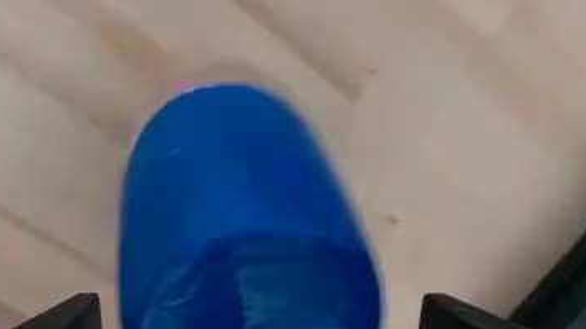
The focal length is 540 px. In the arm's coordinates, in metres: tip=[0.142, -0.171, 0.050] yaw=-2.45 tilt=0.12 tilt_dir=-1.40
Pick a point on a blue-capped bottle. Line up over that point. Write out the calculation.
Blue-capped bottle: pixel (249, 285)
Where the gripper would land: (269, 312)
Error right in the image ≈ -0.008 m
Error up in the image ≈ 0.016 m
Image right, in the arm's axes = (cos(yaw), sin(yaw)) = (cos(-2.45), sin(-2.45)) = (-0.770, -0.638)
Image up, in the arm's axes = (-sin(yaw), cos(yaw)) = (0.638, -0.770)
Move = error right × image right + error up × image up = -0.008 × (-0.770, -0.638) + 0.016 × (0.638, -0.770) = (0.016, -0.007) m
Target = tip + move = (0.142, -0.171) + (0.016, -0.007) = (0.158, -0.178) m
Distance to move = √(0.016² + (-0.007)²) = 0.017 m
Already lined up (within 0.02 m)? 0.017 < 0.02, so yes
